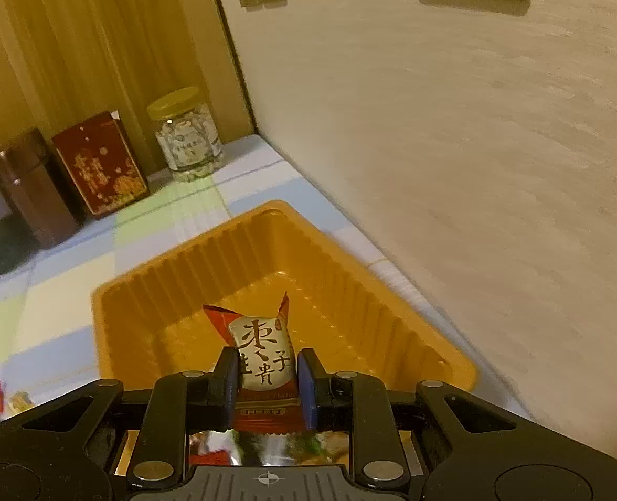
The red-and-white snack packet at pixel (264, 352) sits 14 cm from the camera.
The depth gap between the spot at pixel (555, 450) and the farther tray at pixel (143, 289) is 29 cm.
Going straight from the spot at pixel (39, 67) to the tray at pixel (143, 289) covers 48 cm.
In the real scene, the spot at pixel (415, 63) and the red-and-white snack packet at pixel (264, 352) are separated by 20 cm, point to point.
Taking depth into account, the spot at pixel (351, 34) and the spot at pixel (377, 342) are 24 cm apart.
